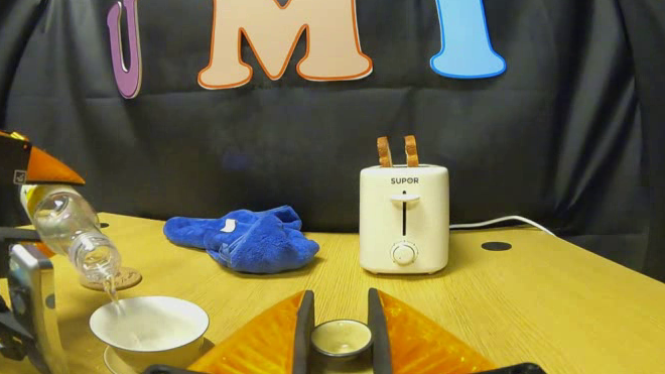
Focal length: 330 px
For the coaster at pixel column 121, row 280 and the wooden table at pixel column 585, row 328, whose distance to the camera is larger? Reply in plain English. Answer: It would be the coaster.
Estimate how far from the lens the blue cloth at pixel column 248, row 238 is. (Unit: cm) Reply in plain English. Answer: About 47.7 cm from the camera.
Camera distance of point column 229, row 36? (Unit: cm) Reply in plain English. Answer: Roughly 65.6 cm.
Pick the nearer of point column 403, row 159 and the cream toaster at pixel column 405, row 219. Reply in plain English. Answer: It looks like the cream toaster at pixel column 405, row 219 is nearer.
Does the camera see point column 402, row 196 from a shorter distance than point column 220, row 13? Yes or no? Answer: yes
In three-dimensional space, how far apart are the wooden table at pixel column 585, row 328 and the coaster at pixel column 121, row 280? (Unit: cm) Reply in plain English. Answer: That's roughly 55.5 cm.
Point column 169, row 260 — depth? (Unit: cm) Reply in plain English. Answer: 50.9 cm or so.
